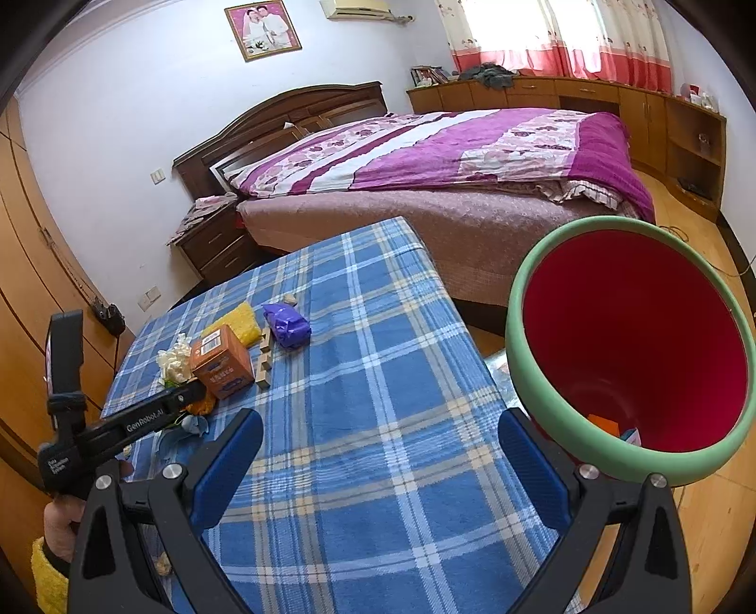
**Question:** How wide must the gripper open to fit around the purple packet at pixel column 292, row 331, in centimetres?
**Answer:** 3.2 centimetres

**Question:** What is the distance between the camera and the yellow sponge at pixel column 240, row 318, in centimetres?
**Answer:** 31.8 centimetres

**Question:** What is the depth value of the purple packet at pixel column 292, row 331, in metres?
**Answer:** 0.259 metres

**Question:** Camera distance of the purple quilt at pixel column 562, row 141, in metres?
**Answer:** 0.662 metres

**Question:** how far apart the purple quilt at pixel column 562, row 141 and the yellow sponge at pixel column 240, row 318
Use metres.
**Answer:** 1.035 metres

